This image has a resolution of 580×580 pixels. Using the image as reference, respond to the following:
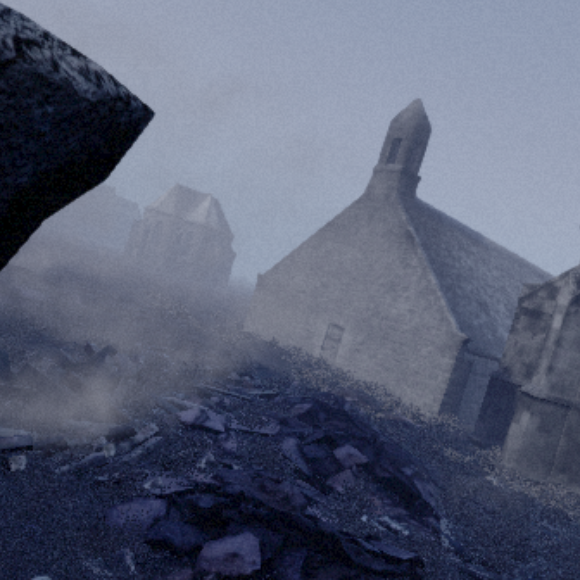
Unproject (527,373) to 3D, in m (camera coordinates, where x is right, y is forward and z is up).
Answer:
(7.29, 16.58, -2.60)

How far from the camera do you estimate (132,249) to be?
255 feet

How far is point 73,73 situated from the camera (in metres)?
0.91

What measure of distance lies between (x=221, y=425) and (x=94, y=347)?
11.3 ft

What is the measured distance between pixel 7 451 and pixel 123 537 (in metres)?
1.82

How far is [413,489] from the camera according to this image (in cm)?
921

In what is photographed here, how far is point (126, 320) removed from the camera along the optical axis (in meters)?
20.7

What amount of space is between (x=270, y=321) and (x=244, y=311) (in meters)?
17.7

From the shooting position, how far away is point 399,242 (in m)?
23.8

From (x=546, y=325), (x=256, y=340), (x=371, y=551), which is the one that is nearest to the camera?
(x=371, y=551)

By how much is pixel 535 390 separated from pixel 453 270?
456 inches

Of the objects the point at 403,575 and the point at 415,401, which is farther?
the point at 415,401

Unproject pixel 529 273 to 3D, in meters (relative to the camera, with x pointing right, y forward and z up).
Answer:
(14.72, 33.42, 0.93)

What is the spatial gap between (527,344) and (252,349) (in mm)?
11665

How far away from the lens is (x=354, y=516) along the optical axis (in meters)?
7.45

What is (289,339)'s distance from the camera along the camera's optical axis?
91.6 ft

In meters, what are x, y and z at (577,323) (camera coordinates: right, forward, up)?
(7.25, 13.63, -0.88)

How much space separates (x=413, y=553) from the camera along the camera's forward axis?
21.0 feet

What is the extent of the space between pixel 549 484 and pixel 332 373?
1266 cm

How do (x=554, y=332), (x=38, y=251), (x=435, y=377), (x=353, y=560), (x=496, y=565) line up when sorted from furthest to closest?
(x=38, y=251), (x=435, y=377), (x=554, y=332), (x=496, y=565), (x=353, y=560)

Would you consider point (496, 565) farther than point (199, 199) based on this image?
No

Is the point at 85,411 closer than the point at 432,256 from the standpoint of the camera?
Yes

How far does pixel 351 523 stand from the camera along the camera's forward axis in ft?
24.3
